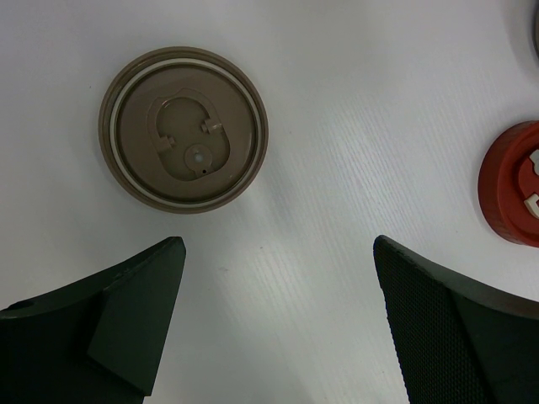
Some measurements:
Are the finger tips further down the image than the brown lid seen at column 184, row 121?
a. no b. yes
b. yes
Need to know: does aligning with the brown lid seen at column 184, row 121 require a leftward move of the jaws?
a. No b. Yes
b. Yes
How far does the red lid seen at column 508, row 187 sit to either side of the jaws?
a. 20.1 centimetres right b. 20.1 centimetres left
a. 20.1 centimetres right
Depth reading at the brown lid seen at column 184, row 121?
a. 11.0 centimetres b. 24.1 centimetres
b. 24.1 centimetres
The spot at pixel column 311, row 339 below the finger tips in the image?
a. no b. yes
b. yes
